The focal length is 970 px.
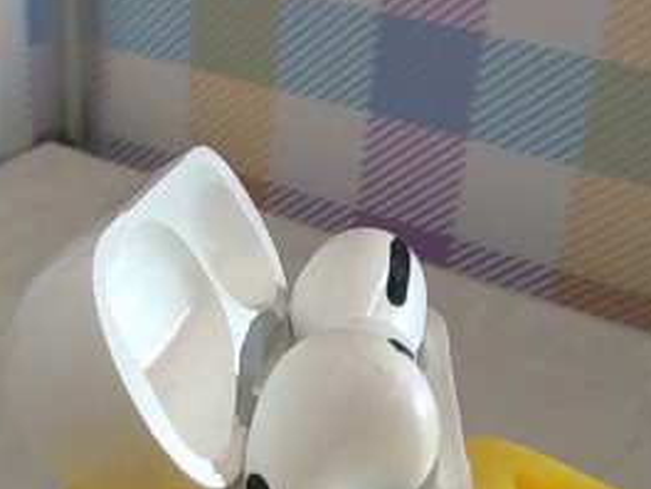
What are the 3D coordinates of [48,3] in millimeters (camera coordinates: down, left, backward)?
(-219, 252, -865)

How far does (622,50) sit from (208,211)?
2.120 ft

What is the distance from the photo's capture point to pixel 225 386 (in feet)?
0.260

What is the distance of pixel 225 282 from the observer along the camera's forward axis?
9.0 cm

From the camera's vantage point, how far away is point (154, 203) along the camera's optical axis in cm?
8.5

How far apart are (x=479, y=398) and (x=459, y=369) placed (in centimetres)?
2.9

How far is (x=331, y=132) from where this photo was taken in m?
0.821

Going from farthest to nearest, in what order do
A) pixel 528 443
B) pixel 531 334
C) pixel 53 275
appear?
pixel 531 334 > pixel 528 443 > pixel 53 275

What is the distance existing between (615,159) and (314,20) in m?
0.264

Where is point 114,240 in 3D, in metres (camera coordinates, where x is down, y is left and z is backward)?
(0.000, 0.016, -0.074)

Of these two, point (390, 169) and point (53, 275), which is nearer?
point (53, 275)

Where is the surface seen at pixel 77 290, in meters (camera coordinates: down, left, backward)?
(0.003, 0.017, -0.068)

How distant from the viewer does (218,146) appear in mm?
881

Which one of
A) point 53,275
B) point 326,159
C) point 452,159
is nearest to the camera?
point 53,275

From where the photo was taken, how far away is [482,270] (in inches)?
31.85

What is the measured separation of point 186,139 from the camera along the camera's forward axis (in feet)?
2.934

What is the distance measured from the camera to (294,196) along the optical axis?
86.5cm

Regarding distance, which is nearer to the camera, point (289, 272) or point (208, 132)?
point (289, 272)

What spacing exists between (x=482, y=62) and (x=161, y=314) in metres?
0.685

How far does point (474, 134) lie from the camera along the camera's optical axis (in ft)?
2.504

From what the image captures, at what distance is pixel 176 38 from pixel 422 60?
9.25 inches

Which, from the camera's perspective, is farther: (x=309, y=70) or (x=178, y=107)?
(x=178, y=107)

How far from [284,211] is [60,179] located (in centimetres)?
19.8
